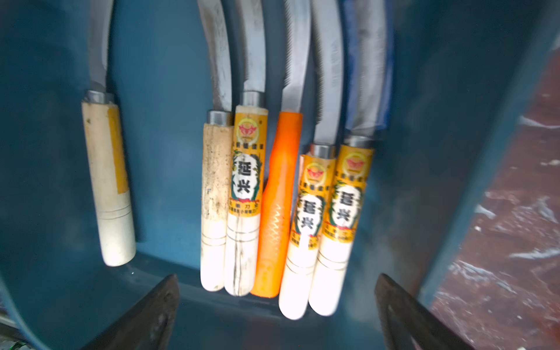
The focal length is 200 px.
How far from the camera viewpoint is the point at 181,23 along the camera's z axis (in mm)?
131

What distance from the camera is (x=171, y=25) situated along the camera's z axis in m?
0.133

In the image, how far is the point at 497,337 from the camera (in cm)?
17.6

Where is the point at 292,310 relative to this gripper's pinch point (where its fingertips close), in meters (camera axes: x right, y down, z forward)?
(0.013, 0.055, 0.065)

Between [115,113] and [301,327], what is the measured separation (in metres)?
0.223

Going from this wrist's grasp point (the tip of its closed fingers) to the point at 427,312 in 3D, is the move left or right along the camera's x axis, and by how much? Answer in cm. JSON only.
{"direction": "right", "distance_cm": 5.3}

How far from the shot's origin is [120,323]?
0.218 ft

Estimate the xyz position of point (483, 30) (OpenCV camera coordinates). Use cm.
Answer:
(7.7, -4.9, 7.2)

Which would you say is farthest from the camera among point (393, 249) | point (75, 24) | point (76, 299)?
point (76, 299)

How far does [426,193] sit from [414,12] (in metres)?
0.093

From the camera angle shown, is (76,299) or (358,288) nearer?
(358,288)

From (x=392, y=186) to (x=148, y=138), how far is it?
179 millimetres

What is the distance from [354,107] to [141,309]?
14.1 cm

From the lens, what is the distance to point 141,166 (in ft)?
0.547

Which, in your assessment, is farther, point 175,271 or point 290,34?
point 175,271

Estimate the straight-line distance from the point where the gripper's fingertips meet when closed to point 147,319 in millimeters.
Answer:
53

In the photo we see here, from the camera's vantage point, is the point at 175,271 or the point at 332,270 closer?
the point at 332,270

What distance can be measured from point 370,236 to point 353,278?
38 mm

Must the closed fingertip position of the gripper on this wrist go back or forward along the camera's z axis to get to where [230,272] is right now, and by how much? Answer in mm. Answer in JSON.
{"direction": "forward", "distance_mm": 49}

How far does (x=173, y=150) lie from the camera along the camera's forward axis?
6.24 inches

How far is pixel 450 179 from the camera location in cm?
7.9

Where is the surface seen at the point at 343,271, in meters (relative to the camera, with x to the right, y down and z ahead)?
(0.051, 0.070, 0.148)

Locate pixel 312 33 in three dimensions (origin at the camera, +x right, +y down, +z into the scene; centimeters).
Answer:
(2.2, -7.8, 11.8)

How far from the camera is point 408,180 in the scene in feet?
0.341

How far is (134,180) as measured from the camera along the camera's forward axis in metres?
0.172

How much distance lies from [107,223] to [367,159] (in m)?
0.204

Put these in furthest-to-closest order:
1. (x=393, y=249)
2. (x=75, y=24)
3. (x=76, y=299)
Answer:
(x=76, y=299)
(x=75, y=24)
(x=393, y=249)
